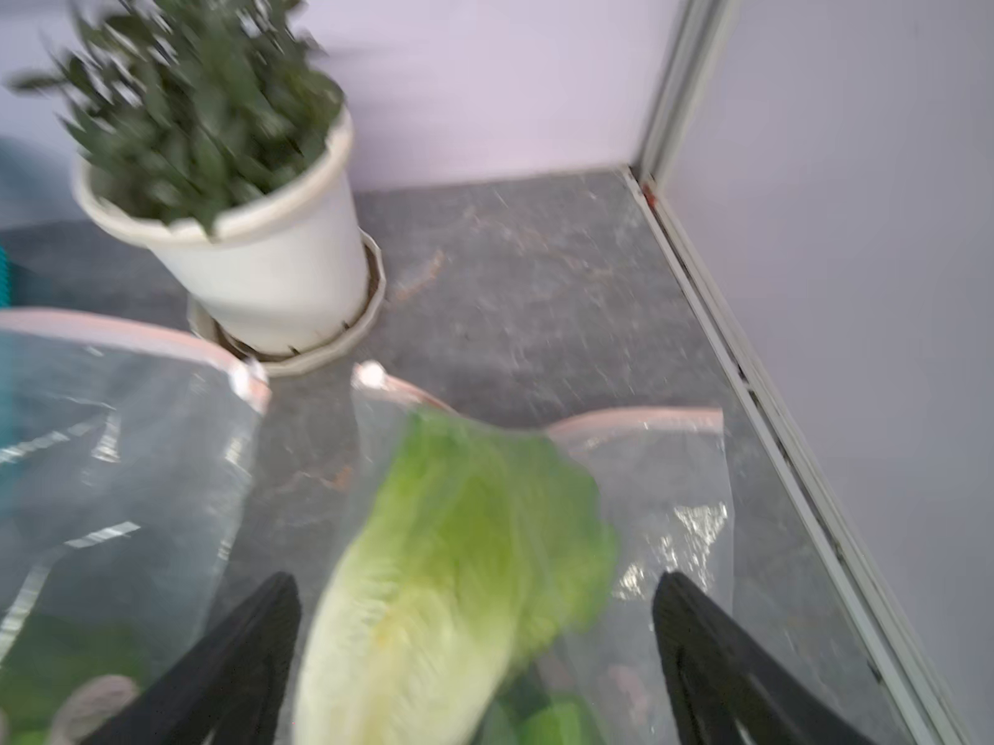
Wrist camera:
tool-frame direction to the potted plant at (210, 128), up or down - Up.
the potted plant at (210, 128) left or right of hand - Left.
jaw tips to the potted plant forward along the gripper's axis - 7.0 in.
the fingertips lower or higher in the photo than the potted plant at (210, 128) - Lower.
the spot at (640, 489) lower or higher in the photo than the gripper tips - Higher.
